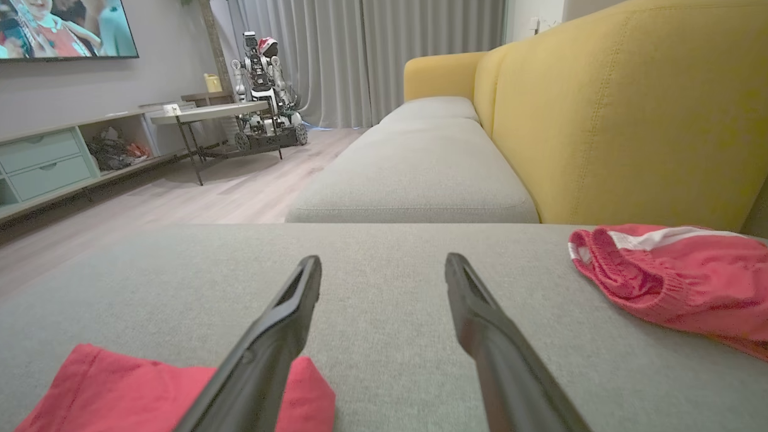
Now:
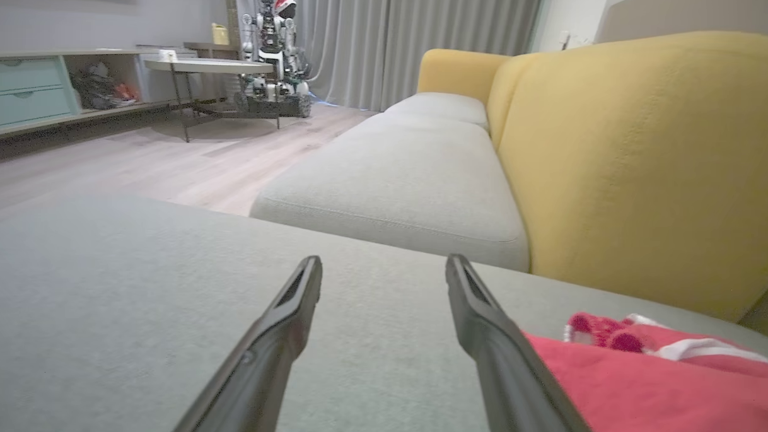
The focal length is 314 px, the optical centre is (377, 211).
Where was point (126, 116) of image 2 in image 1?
[140, 173]
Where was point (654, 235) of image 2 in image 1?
[635, 170]
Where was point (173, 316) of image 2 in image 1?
[266, 286]
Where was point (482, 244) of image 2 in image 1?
[494, 211]
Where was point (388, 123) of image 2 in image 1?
[386, 131]
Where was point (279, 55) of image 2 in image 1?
[270, 92]
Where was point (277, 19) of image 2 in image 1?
[263, 59]
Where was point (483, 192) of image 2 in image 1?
[485, 170]
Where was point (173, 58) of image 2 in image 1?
[177, 111]
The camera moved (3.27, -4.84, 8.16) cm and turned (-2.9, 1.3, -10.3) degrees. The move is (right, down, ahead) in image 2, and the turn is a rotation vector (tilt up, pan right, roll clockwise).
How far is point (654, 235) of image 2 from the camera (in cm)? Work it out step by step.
In image 1: (635, 170)
Lens distortion: small
Corrected for the turn = (635, 170) rotated by (2.9, -1.3, 10.3) degrees = (629, 200)
Shift in y = 200 - 235 = -35 px
Pixels from centre = 200 - 211 = -11 px
Depth = (focal length × move down - pixels from centre × move ahead) / shift = (314 × (-4.84) - (-11) × 8.16) / (-35) = (-1519.76 - (-89.76)) / (-35) = -1430 / (-35) = 40.9 cm
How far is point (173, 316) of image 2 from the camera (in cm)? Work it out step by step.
In image 1: (266, 286)
Lens distortion: small
Corrected for the turn = (266, 286) rotated by (2.9, -1.3, 10.3) degrees = (249, 248)
Shift in x = 249 - 173 = 76 px
Pixels from centre = 249 - 377 = -128 px
Depth = (focal length × move right - pixels from centre × move ahead) / shift = (314 × 3.27 - (-128) × 8.16) / 76 = (1026.78 - (-1044.48)) / 76 = 2071.26 / 76 = 27.3 cm
